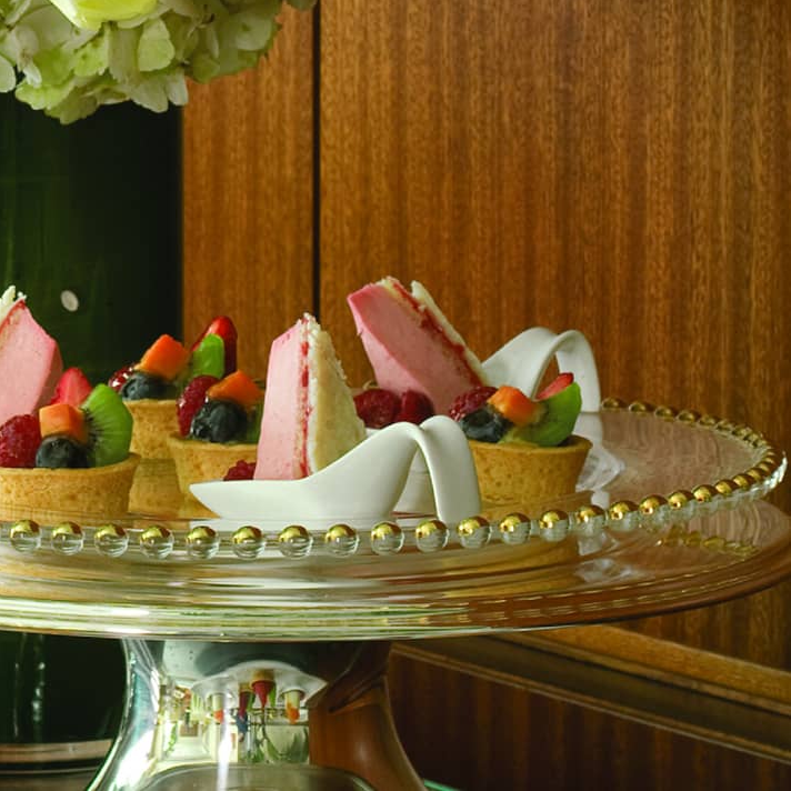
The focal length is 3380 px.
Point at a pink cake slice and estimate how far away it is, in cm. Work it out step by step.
Location: (306, 406)
Endpoints: (299, 479), (310, 316)
Size in the image = √((310 − 299)² + (479 − 316)²) = 163 px
Actual size ≈ 5.3 cm
Distance from the camera = focal length × actual size ÷ size in the image = 3380 × 5.3 ÷ 163 = 109.9 cm
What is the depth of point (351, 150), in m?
1.529
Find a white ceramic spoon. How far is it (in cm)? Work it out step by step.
Location: (357, 483)
Endpoints: (210, 508), (472, 463)
Size in the image = √((472 − 210)² + (508 − 463)²) = 266 px
Actual size ≈ 8.0 cm
Distance from the camera = focal length × actual size ÷ size in the image = 3380 × 8.0 ÷ 266 = 101.7 cm
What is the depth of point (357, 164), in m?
1.525
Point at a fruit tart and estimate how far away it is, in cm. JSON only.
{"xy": [62, 458], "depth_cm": 107.9}
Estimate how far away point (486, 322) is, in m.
1.456
